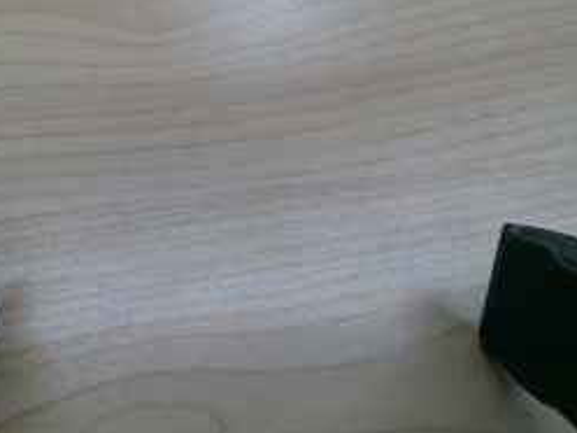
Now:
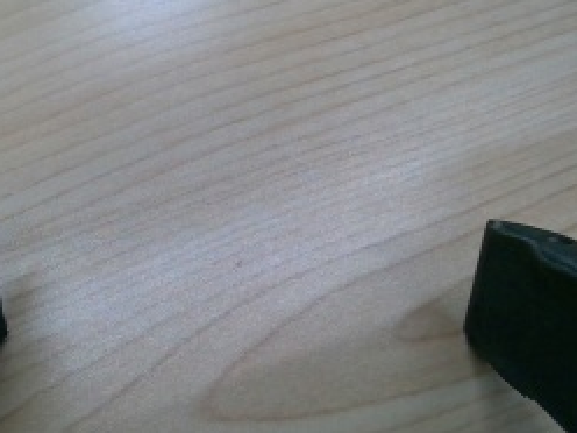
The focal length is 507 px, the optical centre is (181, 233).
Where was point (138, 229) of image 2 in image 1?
[564, 185]
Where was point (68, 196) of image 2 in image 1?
[491, 142]
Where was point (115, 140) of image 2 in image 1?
[531, 99]
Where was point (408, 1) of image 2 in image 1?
out of view
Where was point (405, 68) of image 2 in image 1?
out of view
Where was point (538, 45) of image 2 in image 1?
out of view
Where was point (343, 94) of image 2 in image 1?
out of view
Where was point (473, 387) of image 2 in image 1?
moved
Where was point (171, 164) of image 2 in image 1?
out of view
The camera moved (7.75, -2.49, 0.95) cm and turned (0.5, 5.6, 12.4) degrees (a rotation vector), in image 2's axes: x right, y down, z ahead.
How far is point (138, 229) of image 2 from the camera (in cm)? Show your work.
In image 1: (564, 185)
Lens distortion: small
With the camera's turn undone = (564, 185) rotated by (-0.5, -5.6, -12.4) degrees = (474, 122)
Disparity in x = 474 − 138 = 336 px
Pixels from centre = 474 − 181 = 293 px
Depth = (focal length × move right − pixels from centre × move ahead) / disparity = (507 × 7.75 − 293 × 0.95) / 336 = (3929.25 − 278.35) / 336 = 3650.9 / 336 = 10.9 cm
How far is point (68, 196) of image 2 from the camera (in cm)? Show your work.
In image 1: (491, 142)
Lens distortion: small
With the camera's turn undone = (491, 142) rotated by (-0.5, -5.6, -12.4) degrees = (402, 95)
Disparity in x = 402 − 68 = 334 px
Pixels from centre = 402 − 181 = 221 px
Depth = (focal length × move right − pixels from centre × move ahead) / disparity = (507 × 7.75 − 221 × 0.95) / 334 = (3929.25 − 209.95) / 334 = 3719.3 / 334 = 11.1 cm
